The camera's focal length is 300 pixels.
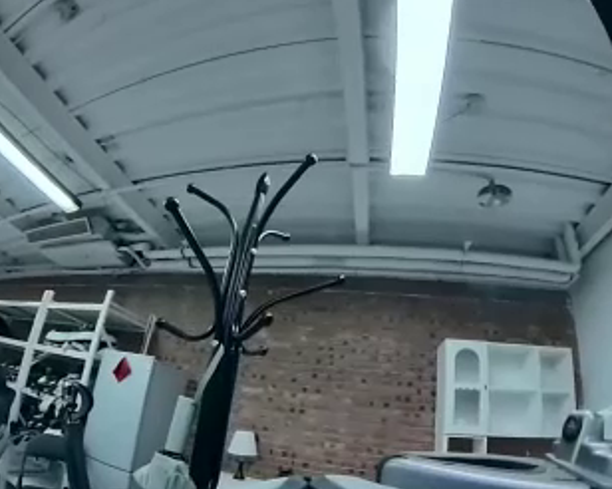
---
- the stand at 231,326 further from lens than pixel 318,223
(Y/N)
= N
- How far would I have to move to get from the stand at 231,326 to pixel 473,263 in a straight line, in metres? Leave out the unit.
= 2.28
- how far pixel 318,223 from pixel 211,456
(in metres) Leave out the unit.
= 2.43
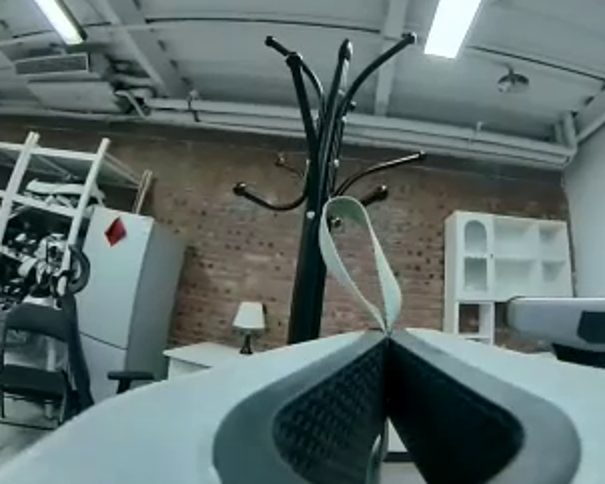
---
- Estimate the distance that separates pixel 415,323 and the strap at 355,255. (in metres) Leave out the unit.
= 0.72
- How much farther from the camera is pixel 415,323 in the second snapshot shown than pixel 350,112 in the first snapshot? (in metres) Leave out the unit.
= 0.66
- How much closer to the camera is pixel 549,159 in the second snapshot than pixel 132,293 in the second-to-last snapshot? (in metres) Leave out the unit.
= 1.09
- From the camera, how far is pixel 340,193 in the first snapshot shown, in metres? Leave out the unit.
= 2.40
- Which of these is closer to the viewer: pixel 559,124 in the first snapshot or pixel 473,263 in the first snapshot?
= pixel 559,124 in the first snapshot
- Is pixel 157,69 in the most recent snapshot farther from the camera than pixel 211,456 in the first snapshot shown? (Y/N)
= Y
